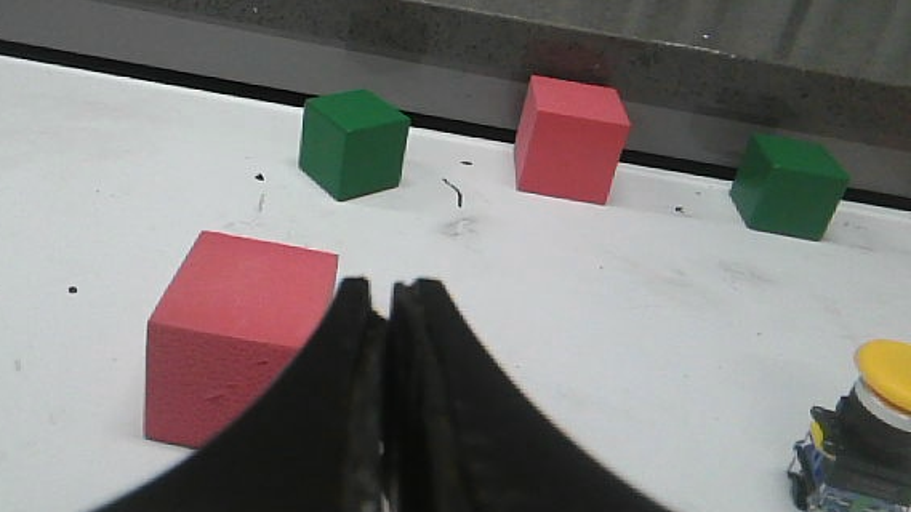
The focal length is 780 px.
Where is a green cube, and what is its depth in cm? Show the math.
Pixel: (354, 132)
Opposite edges: (349, 197), (359, 90)
Size in the image = sqrt((359 - 349)^2 + (197 - 90)^2) = 107 px
True size: about 6.8 cm
Depth = focal length * true size / size in the image = 780 * 6.8 / 107 = 49.6 cm
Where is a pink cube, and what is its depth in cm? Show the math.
Pixel: (575, 124)
Opposite edges: (562, 198), (581, 84)
Size in the image = sqrt((581 - 562)^2 + (198 - 84)^2) = 116 px
True size: about 7.9 cm
Depth = focal length * true size / size in the image = 780 * 7.9 / 116 = 53.1 cm
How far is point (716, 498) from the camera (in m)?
0.32
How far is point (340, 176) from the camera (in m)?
0.47
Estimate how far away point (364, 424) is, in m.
0.08
